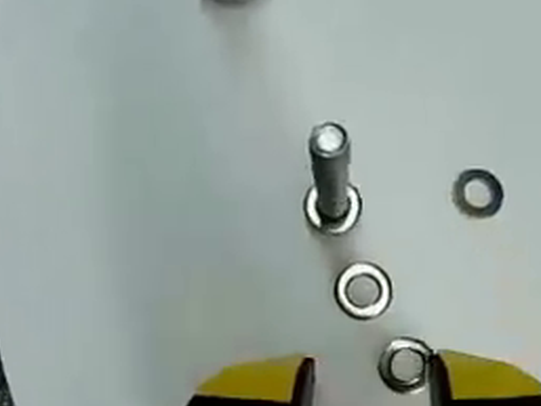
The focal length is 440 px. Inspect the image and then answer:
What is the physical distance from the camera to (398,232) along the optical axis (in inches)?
5.94

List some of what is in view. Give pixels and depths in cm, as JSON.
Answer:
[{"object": "washer", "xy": [403, 367], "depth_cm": 13.7}]

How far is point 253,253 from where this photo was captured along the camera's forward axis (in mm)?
156

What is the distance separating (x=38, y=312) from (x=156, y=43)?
0.420ft

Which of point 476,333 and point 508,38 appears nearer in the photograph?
point 476,333

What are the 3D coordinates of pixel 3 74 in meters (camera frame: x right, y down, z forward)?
(-0.149, -0.064, 0.203)

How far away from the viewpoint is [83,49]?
0.198 meters

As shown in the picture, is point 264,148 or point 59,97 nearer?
point 264,148

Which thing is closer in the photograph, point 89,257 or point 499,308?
point 499,308

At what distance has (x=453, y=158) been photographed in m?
0.155

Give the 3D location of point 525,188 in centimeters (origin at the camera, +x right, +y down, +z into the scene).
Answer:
(9.5, -0.4, 14.8)

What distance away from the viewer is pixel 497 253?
14.3 centimetres

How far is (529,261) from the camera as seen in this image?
14.0cm

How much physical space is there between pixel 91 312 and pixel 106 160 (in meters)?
0.061

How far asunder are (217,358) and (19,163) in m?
0.126

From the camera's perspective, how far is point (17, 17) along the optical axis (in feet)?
0.710

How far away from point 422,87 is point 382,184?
45 mm

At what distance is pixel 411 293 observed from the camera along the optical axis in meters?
0.144
